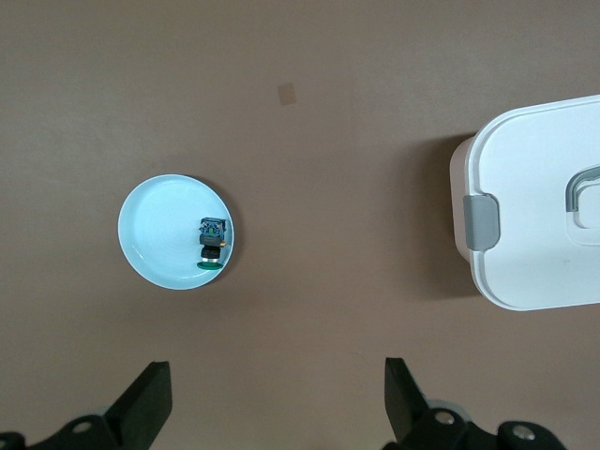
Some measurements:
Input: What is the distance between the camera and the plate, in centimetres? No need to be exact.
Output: ~59 cm
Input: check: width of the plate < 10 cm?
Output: nope
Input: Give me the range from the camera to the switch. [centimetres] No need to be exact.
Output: ~55 cm
